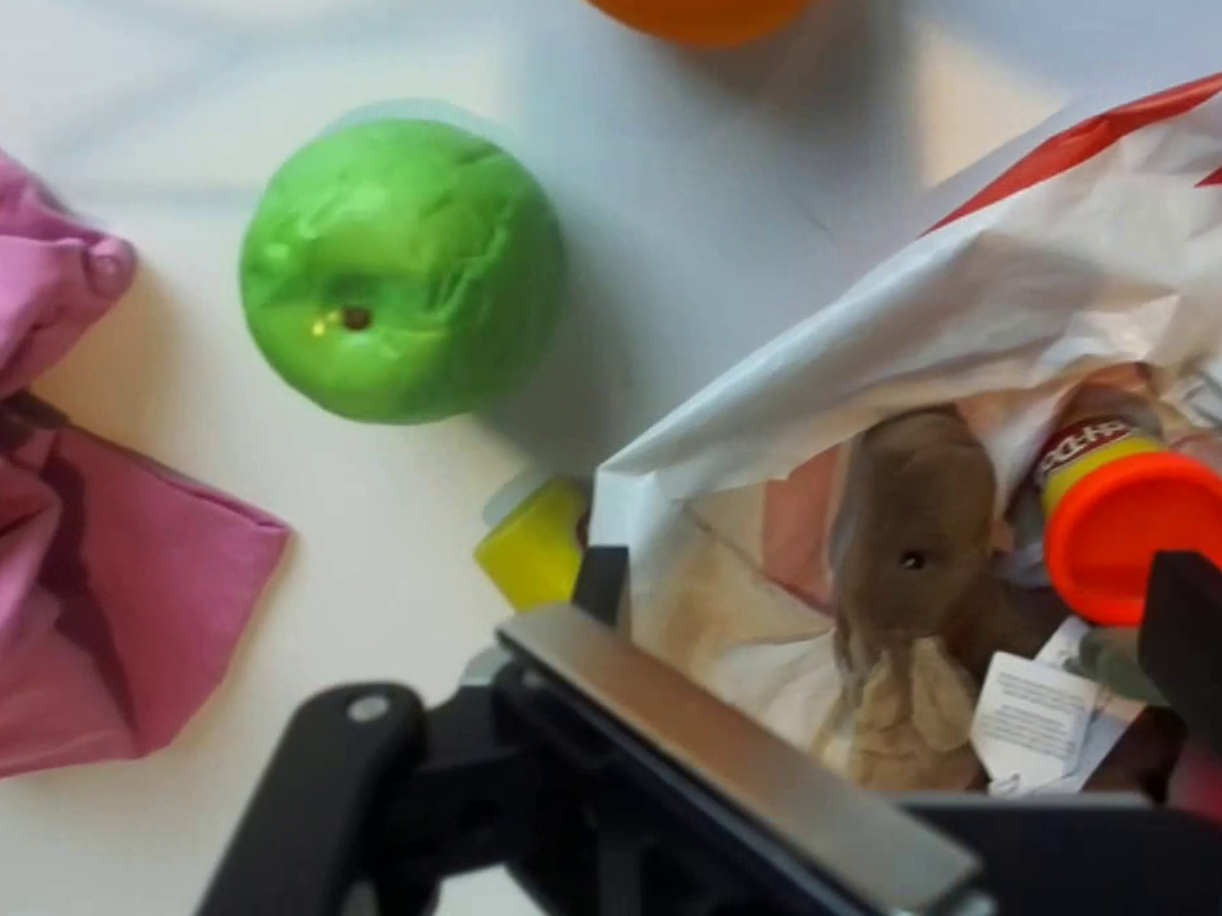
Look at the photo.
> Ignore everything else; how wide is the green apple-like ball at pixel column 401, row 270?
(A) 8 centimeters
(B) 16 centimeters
A
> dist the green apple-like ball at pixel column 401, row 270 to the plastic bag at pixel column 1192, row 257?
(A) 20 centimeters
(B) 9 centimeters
A
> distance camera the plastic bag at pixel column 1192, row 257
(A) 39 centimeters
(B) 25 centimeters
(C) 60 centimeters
B
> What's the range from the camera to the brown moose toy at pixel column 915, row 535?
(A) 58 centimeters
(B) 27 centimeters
B
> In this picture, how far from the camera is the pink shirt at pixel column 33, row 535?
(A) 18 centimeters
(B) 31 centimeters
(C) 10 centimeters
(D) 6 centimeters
B
